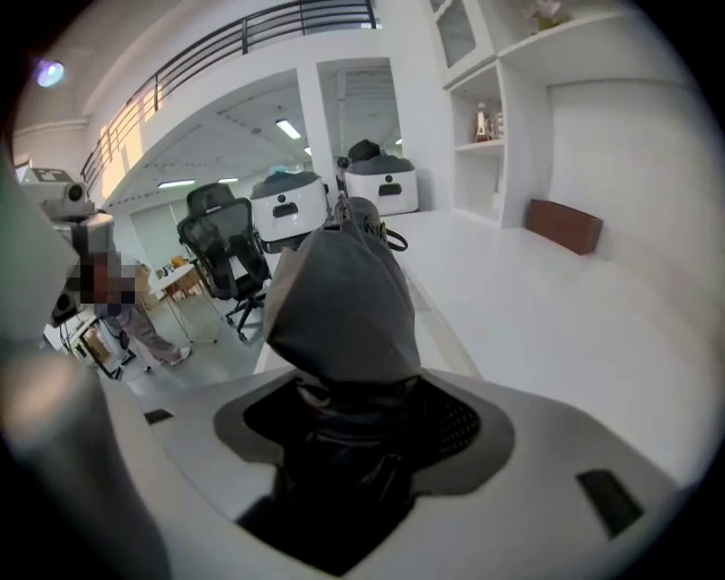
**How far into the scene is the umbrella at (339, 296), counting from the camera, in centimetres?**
Its depth is about 7.1 centimetres.

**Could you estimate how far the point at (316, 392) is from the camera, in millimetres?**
Approximately 77 millimetres.

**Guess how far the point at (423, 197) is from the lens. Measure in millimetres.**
Somewhere near 1416 millimetres.

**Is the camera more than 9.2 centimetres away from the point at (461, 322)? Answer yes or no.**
Yes

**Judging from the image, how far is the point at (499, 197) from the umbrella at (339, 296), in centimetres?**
Roughly 91.6 centimetres.

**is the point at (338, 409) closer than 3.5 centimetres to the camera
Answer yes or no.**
No

